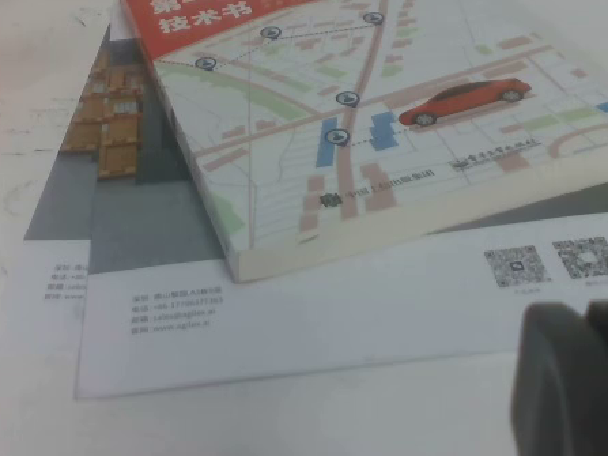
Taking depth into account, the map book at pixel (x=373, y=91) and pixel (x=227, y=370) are 15 cm apart.
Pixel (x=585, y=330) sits 11 cm from the camera.
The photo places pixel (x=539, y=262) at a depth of 31 cm.
